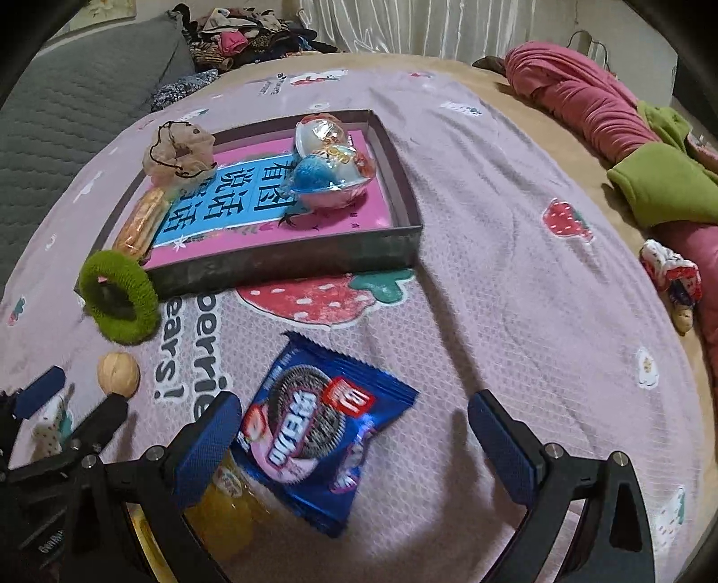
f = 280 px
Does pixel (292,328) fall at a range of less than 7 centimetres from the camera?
no

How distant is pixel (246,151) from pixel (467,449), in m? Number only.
0.361

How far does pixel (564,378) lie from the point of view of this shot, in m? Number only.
0.124

